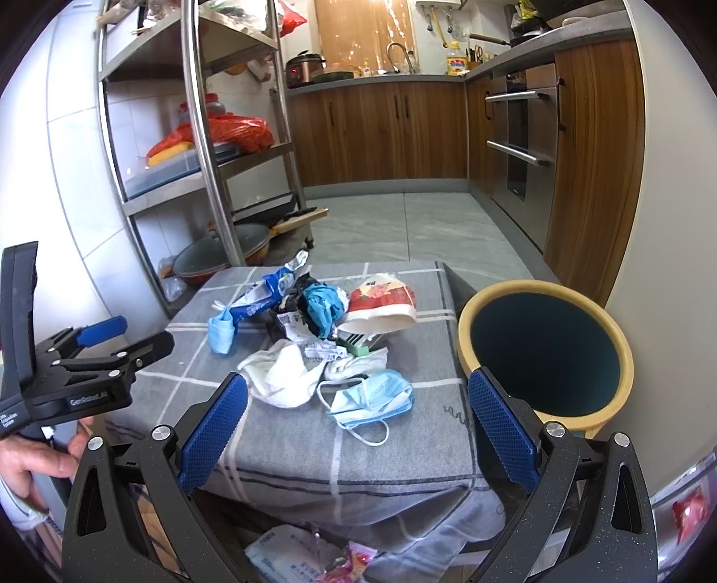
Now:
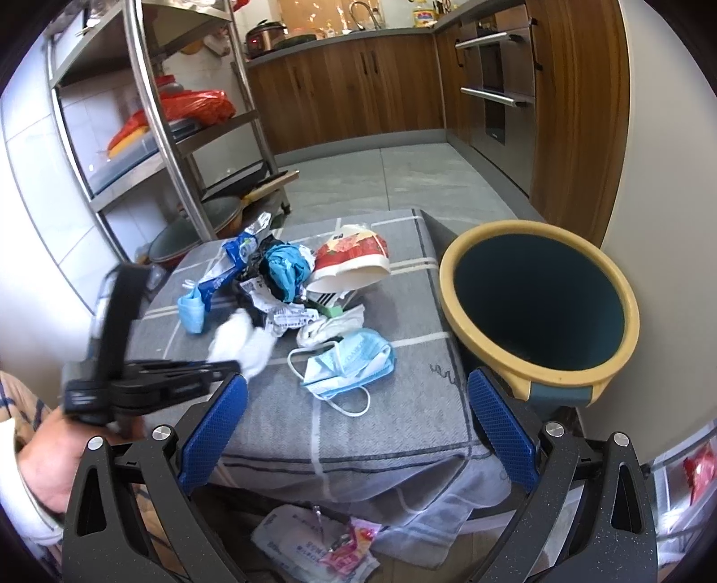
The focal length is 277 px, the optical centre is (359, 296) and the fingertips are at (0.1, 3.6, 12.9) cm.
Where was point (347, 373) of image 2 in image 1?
[371, 407]
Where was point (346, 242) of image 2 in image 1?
[378, 289]
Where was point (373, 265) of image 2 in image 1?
[403, 314]
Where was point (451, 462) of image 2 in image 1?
[456, 492]
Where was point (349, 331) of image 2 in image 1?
[374, 370]
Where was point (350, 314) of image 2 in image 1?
[375, 354]
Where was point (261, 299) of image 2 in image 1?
[294, 332]
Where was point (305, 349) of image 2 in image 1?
[333, 382]
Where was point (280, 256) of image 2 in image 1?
[320, 296]
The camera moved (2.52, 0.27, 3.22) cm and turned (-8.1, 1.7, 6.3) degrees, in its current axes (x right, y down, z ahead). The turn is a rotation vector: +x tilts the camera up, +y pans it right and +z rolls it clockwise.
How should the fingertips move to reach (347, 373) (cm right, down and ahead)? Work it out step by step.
Match in image 1: (371, 407)
Lens distortion: too large to triangulate
Depth ≈ 23.2 cm
Right of the camera ≈ -1.0 cm
Down from the camera ≈ 6.7 cm
From the fingertips = (right, down, depth) − fingertips = (-1.0, 6.7, 23.2) − (0.1, 3.6, 12.9) = (-1.1, 3.1, 10.3) cm
Would closing now pinch that exact spot? no
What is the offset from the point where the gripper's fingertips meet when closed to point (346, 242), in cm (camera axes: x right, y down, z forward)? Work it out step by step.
Match in image 1: (378, 289)
Lens distortion: small
Without the rotation = (378, 289) rotated by (8.1, -1.7, -6.3) degrees = (367, 248)
Parallax in x = 367 − 346 = 21 px
Pixels from centre = 367 − 359 = 8 px
Depth = (focal length × move right − pixels from centre × move ahead) / parallax = (277 × 2.52 − 8 × 3.22) / 21 = (698.04 − 25.76) / 21 = 672.28 / 21 = 32.0 cm
Right of the camera = (x − centre x) × depth / focal length = (346 − 359) × 32.0 / 277 = -1.5 cm
Down from the camera = (y − centre y) × depth / focal length = (242 − 296) × 32.0 / 277 = -6.2 cm
From the fingertips = (right, down, depth) − fingertips = (-1.5, -6.2, 32.0) − (0.1, 3.6, 12.9) = (-1.6, -9.8, 19.1) cm
Would closing now pinch that exact spot? no
